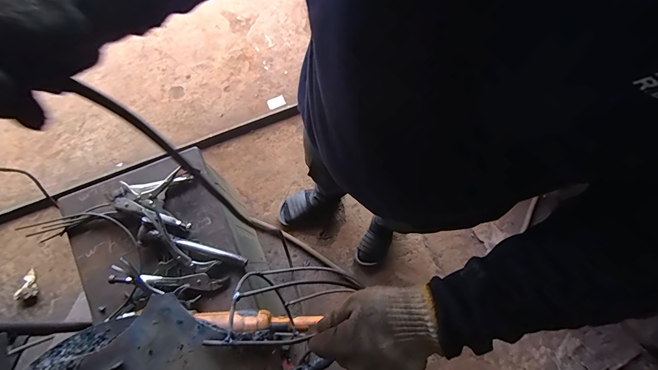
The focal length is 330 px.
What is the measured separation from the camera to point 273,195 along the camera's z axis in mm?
1303

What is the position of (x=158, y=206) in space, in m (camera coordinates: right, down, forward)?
(-0.372, 0.047, 0.710)

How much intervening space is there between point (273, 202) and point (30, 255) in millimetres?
952

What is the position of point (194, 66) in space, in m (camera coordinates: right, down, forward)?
(-0.620, -0.546, 1.496)

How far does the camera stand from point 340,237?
1264mm

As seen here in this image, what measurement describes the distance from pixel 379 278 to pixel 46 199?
133.6 cm

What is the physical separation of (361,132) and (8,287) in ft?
5.235

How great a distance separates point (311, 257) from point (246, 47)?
1009mm

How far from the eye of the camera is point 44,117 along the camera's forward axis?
263 mm

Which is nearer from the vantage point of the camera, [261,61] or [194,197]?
[194,197]

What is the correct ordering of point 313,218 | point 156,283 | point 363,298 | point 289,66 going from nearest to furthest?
point 363,298
point 156,283
point 313,218
point 289,66

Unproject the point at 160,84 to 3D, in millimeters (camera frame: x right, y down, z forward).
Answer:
(-760, -455, 1467)

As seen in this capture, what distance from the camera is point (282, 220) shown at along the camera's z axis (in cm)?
125.9

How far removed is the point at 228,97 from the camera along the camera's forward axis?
142.8 centimetres

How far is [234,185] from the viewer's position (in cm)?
131.1

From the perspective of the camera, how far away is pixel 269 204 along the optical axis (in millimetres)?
1292

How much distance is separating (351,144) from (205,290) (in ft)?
1.805

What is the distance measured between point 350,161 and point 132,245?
64.4cm

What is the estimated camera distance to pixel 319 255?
125.9 cm

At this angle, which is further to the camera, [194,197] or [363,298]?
[194,197]

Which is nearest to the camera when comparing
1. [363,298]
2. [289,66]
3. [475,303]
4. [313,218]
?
[475,303]

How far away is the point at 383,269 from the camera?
1.242 m

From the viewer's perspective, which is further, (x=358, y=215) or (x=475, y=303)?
(x=358, y=215)
